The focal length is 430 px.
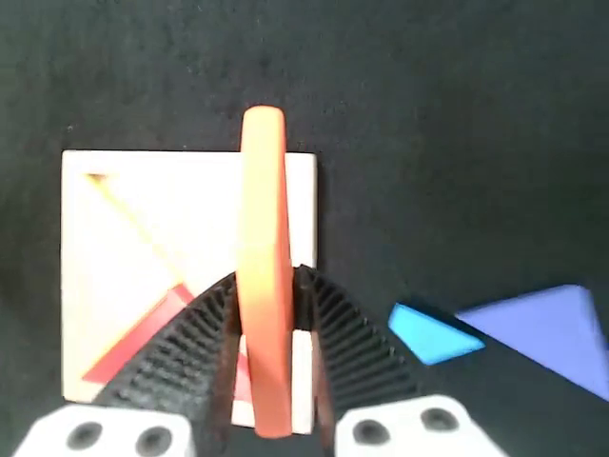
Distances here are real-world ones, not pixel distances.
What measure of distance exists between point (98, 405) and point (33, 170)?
7.09 inches

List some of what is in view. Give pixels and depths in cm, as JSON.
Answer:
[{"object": "tray", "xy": [77, 287], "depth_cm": 21.4}, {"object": "purple triangle", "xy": [547, 328], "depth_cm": 17.5}, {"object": "light blue triangle", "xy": [430, 333], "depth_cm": 17.9}]

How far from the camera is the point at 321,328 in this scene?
103 mm

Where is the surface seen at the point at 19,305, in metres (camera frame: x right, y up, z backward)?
(-0.143, -0.043, -0.222)

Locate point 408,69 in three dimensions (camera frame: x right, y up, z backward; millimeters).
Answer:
(47, 66, -187)

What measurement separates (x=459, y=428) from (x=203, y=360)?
0.168 ft

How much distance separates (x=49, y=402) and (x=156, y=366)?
17.3cm

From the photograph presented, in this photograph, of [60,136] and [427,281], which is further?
[60,136]

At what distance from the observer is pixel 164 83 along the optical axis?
0.207 m

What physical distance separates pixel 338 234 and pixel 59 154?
14.5cm

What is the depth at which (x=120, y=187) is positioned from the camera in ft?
0.688

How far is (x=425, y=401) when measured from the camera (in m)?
0.081

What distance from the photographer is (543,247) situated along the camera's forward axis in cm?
17.8

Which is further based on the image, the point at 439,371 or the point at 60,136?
the point at 60,136

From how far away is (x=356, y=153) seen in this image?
0.628ft

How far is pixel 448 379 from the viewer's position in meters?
0.185

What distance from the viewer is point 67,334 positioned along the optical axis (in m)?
0.216
